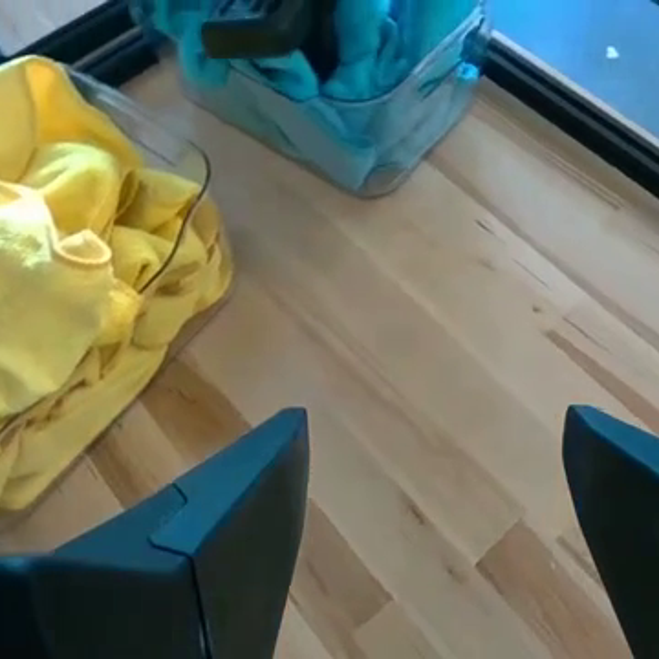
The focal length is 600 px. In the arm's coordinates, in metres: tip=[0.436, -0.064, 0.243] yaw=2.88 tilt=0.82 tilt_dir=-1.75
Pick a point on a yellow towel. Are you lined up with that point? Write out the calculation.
Yellow towel: at (0, 290)
Going straight down, the gripper lands at: (446, 558)
Offset right in the image ≈ -0.207 m
Offset up in the image ≈ 0.108 m
Image right, in the arm's axes = (cos(yaw), sin(yaw)) = (cos(2.88), sin(2.88)) = (-0.966, 0.259)
Image up, in the arm's axes = (-sin(yaw), cos(yaw)) = (-0.259, -0.966)
Move = offset right × image right + offset up × image up = -0.207 × (-0.966, 0.259) + 0.108 × (-0.259, -0.966) = (0.172, -0.158) m
Goal = tip + move = (0.436, -0.064) + (0.172, -0.158) = (0.608, -0.222) m
Distance to move = √(0.172² + (-0.158)²) = 0.234 m
Lined up (within 0.02 m)? 0.234 ≥ 0.02, so no
